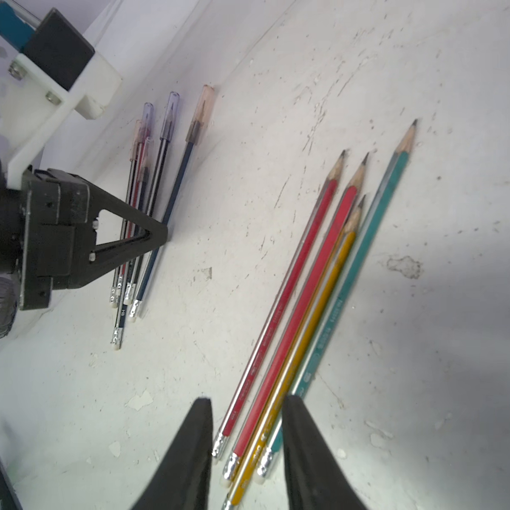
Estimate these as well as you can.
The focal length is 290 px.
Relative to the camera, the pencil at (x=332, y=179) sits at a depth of 6.2 inches.
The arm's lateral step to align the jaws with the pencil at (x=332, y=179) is 1.9 inches to the right.
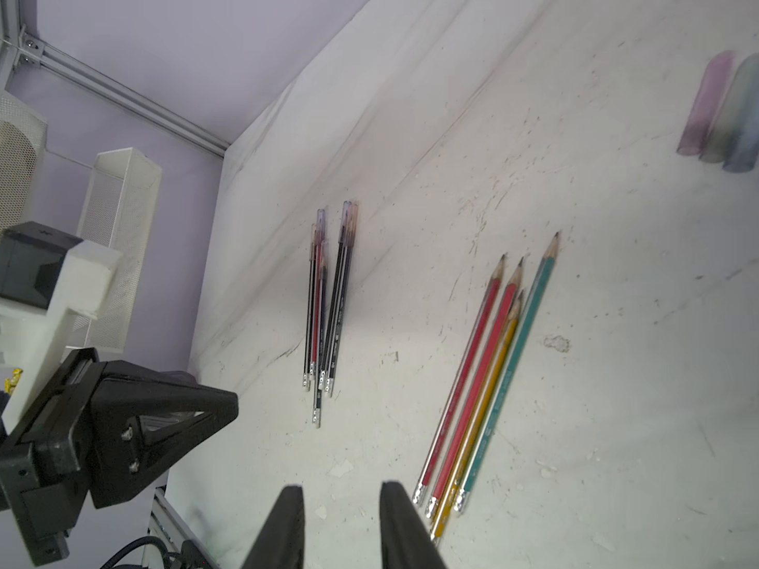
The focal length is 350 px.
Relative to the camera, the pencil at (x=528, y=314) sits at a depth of 9.0 inches.
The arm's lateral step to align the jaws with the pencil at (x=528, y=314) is 4.9 inches to the right.
